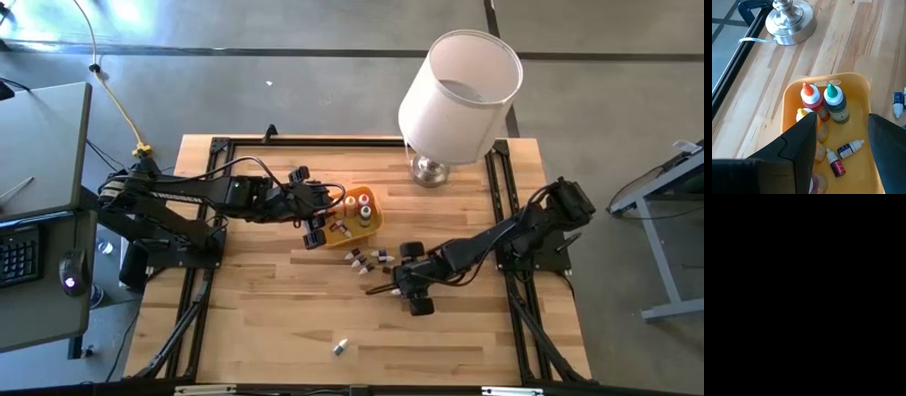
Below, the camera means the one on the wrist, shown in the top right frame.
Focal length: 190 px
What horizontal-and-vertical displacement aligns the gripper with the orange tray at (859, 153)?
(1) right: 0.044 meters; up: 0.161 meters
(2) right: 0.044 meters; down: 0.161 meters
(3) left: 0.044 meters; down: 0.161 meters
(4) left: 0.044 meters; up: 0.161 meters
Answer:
2
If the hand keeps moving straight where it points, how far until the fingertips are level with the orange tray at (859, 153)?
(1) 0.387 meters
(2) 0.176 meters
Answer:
2
